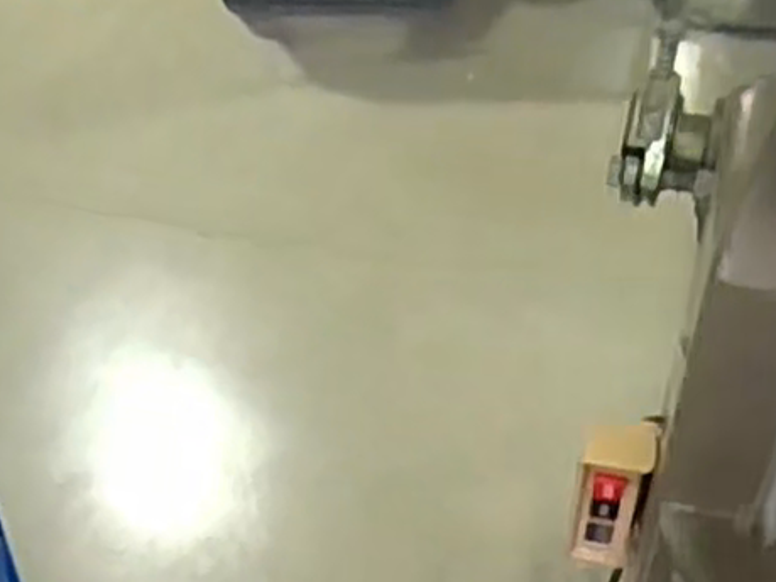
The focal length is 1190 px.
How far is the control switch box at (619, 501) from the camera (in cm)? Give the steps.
Edges: (642, 420), (598, 566)
True size ≈ 10.3 cm
Size in pixels = sqrt((642 - 598)^2 + (566 - 420)^2) = 152 px
Depth = focal length * true size / size in pixels = 1190 * 10.3 / 152 = 80.6 cm
